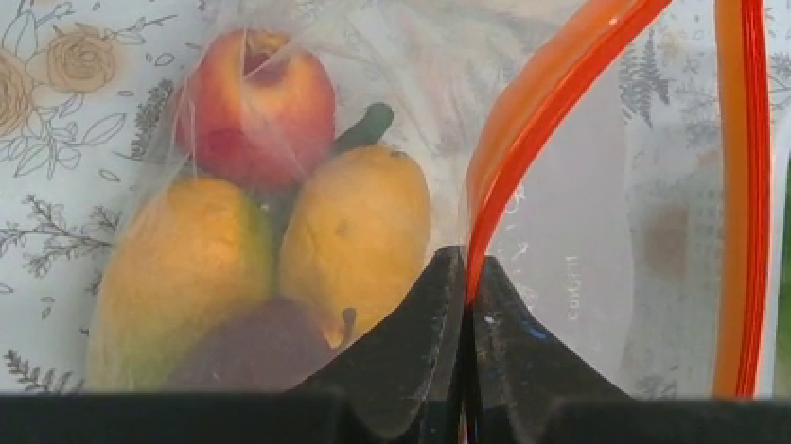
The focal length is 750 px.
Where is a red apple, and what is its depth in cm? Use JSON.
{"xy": [254, 110], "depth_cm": 28.6}
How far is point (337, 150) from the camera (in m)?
0.300
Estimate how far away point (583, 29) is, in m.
0.138
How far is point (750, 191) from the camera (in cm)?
16.5
